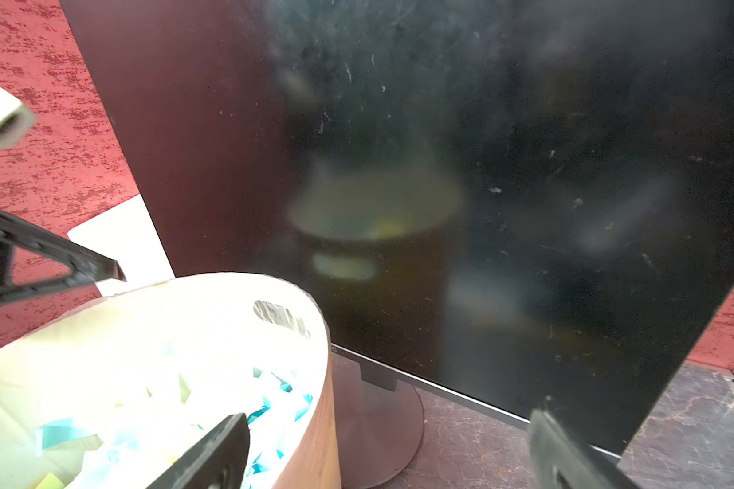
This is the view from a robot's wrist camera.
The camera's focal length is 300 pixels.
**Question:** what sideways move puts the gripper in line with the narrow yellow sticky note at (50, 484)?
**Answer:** 27.6cm to the left

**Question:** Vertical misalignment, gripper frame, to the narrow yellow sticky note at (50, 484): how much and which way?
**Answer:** 17.6cm down

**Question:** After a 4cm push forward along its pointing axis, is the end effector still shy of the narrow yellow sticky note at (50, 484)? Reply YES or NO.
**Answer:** YES

